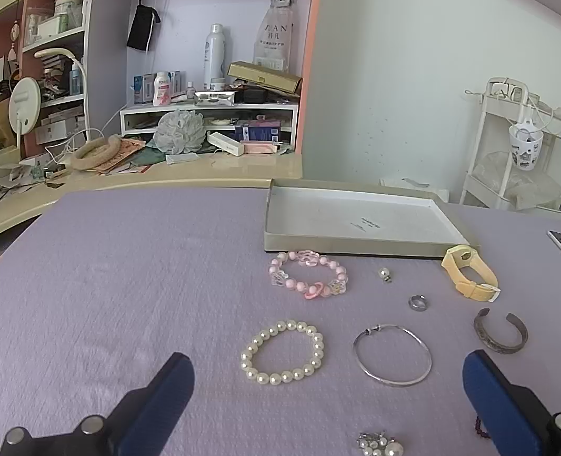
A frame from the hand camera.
[INFO] sensor-to-empty grey tray at pixel (363, 226) distance: 464 mm.
[INFO] the point at (452, 306) depth (from camera): 315 mm.
[INFO] the dark metal cuff at pixel (500, 331) depth estimate: 278 mm.
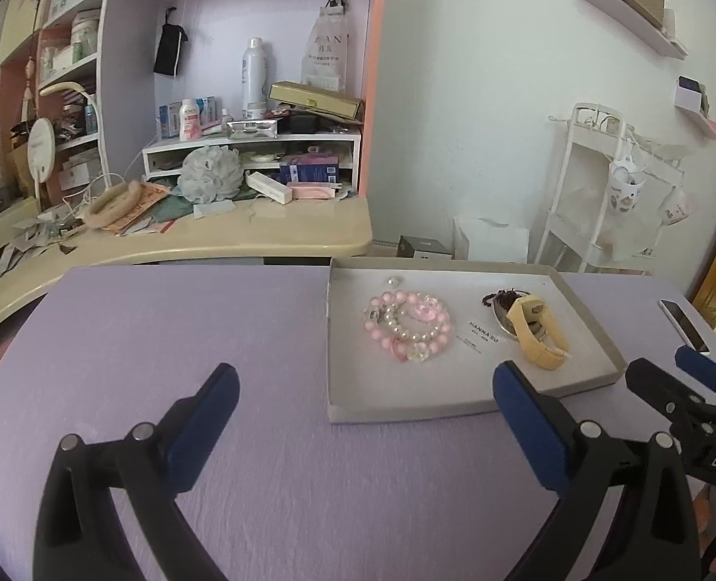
[INFO] sensor-to-point at (135, 241) distance: 421 mm.
[INFO] the point at (380, 529) depth (from camera): 148 mm.
[INFO] the point at (604, 382) depth estimate: 224 mm.
